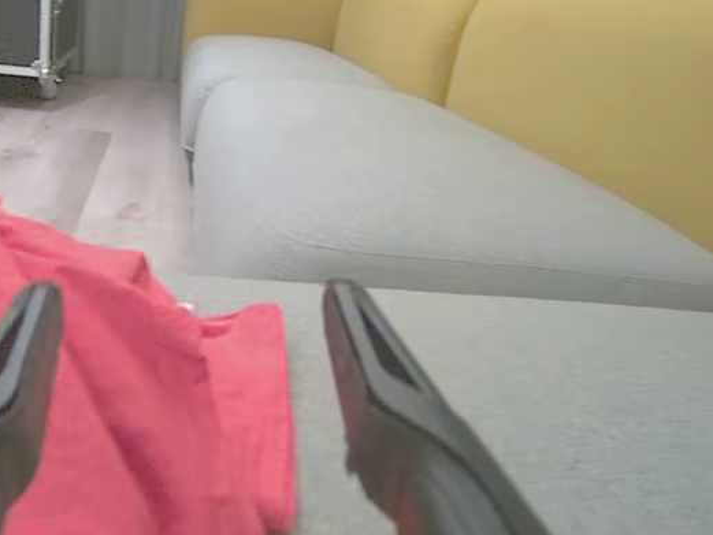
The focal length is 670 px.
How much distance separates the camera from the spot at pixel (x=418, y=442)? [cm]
8.8 centimeters
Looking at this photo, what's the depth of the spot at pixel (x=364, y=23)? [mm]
2387 millimeters
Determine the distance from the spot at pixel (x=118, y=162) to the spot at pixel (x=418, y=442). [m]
1.974 meters
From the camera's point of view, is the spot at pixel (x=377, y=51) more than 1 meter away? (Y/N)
Y
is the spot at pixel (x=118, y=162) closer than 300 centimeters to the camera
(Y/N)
Y
